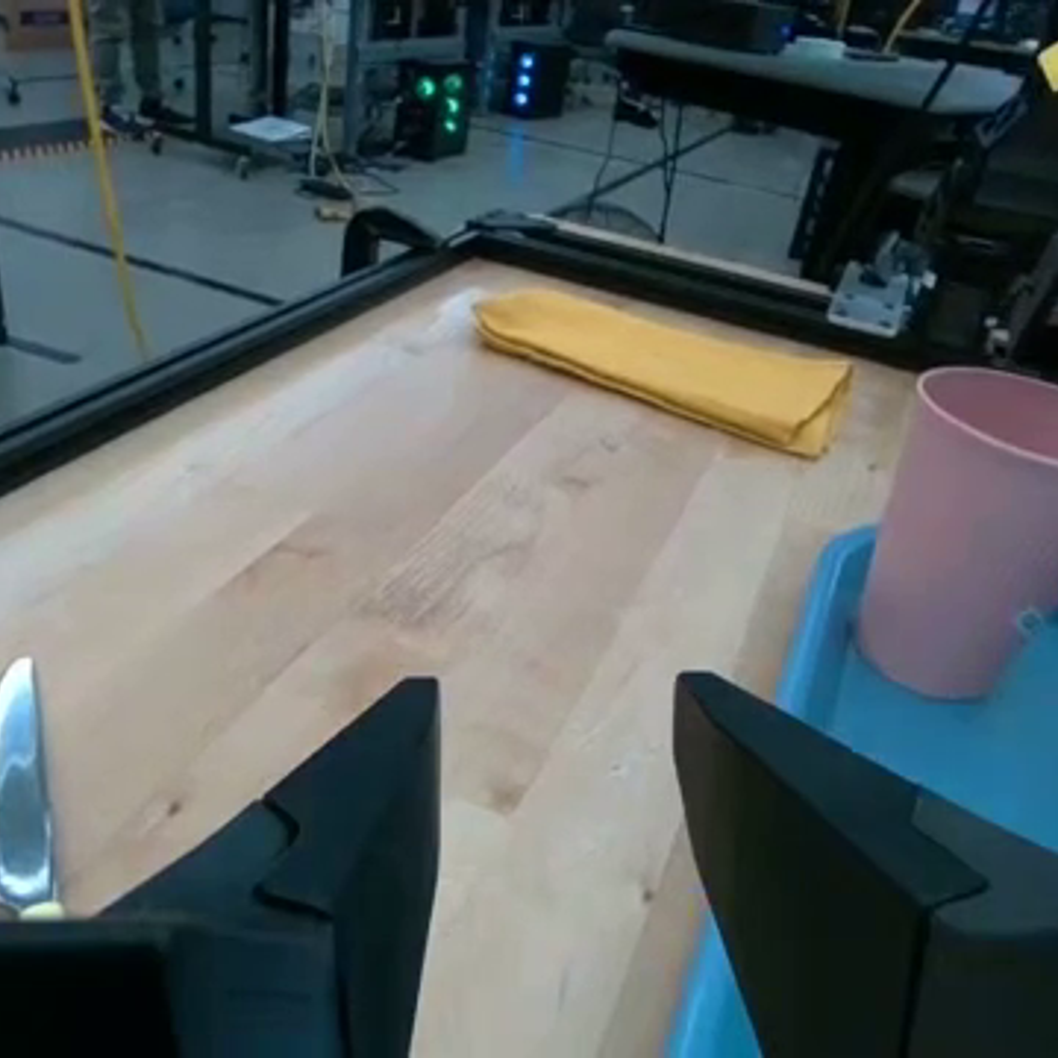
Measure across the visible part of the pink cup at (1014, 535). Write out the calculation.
Actual span ~ 12.3 cm
Edge pixels: (971, 697), (1055, 385)
Apparent span = sqrt((1055 - 971)**2 + (697 - 385)**2) = 323 px
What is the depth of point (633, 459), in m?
0.518
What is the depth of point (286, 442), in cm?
48.6
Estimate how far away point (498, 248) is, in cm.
80.8
